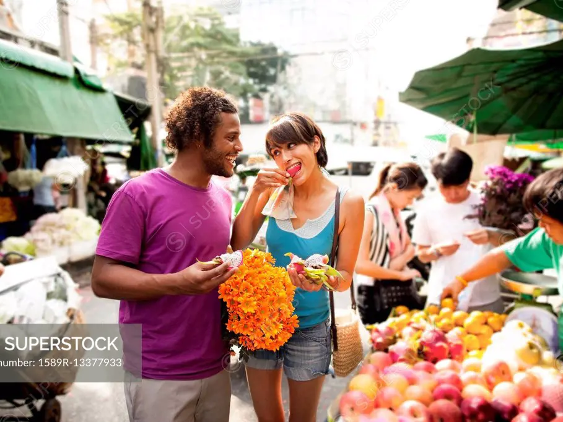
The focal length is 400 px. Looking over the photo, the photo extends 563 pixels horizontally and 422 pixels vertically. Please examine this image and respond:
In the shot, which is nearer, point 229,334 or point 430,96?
point 229,334

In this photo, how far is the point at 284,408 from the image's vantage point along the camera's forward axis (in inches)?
149

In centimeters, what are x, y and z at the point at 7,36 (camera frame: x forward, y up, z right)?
(747, 332, -521)

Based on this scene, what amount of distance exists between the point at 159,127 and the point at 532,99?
10.0m

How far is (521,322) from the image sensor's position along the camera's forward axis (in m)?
2.60

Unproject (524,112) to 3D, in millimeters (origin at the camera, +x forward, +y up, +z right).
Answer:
(5209, 1282, 3177)

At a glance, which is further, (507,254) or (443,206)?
(443,206)

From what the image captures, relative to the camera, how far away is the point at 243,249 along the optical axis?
7.16ft

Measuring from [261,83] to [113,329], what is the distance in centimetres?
2410

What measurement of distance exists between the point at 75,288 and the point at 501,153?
11.3 m

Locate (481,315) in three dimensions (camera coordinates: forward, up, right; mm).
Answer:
(2883, -755, 1446)

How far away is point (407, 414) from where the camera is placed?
1933 millimetres

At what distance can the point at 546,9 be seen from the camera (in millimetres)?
2716

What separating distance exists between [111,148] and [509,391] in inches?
542

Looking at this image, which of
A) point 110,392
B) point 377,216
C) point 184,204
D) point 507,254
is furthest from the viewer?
point 110,392

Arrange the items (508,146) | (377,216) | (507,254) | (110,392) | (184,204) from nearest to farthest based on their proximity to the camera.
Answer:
(184,204), (507,254), (377,216), (110,392), (508,146)

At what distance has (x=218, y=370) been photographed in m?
1.95

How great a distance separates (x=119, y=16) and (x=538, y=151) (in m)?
19.1

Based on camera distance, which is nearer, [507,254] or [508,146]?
[507,254]

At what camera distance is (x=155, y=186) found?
1.82m

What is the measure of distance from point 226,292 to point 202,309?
21 cm

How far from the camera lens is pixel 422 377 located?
2164mm

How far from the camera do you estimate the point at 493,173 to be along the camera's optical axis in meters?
3.64
